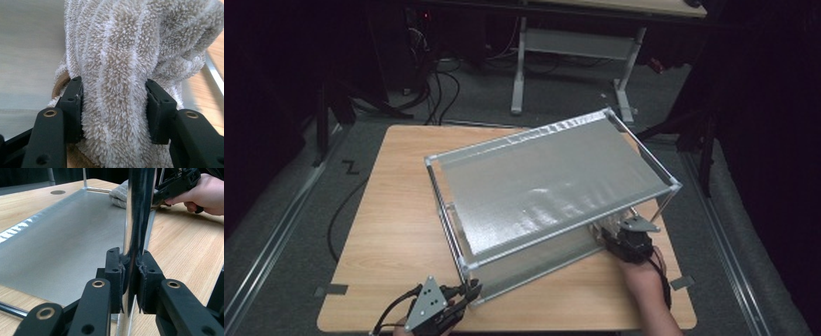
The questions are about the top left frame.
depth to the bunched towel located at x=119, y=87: 8 cm
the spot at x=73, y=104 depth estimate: 7 cm
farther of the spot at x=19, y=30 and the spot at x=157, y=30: The spot at x=19, y=30
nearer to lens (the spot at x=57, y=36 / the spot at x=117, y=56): The spot at x=117, y=56
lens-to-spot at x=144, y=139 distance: 8 cm
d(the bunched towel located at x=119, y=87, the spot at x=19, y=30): 13 cm
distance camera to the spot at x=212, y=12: 8 cm
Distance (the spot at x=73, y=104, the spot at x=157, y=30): 6 cm
